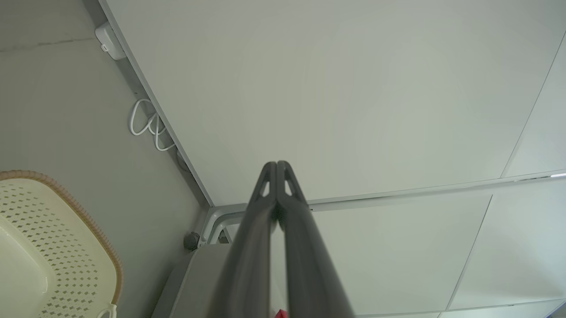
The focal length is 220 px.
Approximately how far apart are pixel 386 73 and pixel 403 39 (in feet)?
0.297

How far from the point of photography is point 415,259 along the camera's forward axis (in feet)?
3.404

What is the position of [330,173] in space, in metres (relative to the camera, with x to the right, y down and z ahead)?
(0.179, 0.078, 0.809)

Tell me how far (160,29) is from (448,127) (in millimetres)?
913

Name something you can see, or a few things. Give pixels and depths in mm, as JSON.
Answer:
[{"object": "basket", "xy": [66, 247], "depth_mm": 357}]

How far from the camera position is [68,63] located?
1.626 feet

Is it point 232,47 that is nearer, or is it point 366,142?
point 232,47

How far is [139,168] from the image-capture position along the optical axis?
656mm

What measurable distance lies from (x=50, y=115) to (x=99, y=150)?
0.129 meters

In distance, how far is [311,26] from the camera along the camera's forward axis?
0.552 metres

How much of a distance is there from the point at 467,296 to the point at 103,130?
192.0 cm

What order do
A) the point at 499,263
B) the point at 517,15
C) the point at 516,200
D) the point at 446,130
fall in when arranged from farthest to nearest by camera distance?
the point at 499,263, the point at 516,200, the point at 446,130, the point at 517,15

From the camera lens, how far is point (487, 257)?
1005 millimetres

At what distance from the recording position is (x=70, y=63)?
0.503m

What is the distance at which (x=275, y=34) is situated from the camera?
565 mm

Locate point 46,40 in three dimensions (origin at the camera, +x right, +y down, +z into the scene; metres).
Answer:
(-0.536, -0.254, 0.451)

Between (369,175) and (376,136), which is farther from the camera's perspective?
(369,175)

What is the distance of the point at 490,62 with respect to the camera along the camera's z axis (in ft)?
1.897
